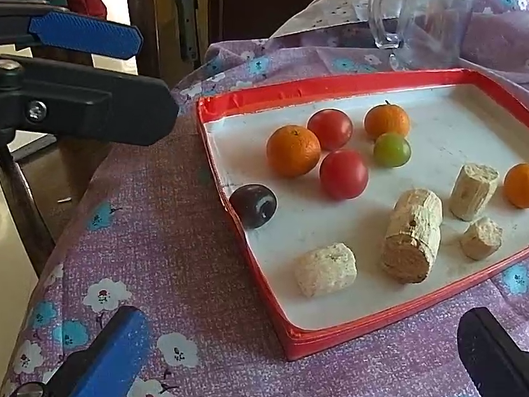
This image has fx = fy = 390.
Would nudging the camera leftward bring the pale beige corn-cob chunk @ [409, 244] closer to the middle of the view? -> No
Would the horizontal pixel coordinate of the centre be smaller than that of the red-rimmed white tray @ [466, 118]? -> Yes
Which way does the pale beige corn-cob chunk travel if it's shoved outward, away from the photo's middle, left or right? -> Right
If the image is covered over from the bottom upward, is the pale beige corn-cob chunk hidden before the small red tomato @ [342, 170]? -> Yes
